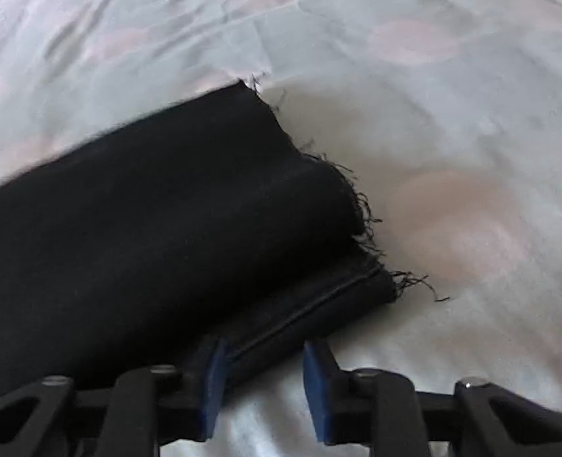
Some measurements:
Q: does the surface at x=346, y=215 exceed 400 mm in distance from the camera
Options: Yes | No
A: No
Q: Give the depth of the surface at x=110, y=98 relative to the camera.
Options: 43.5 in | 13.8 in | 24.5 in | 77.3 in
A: 13.8 in
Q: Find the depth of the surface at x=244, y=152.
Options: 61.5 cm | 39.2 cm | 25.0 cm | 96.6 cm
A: 25.0 cm
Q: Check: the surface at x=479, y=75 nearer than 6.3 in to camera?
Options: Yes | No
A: No
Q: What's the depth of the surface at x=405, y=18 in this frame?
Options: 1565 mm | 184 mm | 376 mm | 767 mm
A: 376 mm
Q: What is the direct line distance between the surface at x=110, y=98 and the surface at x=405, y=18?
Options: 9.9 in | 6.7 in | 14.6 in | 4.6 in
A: 9.9 in
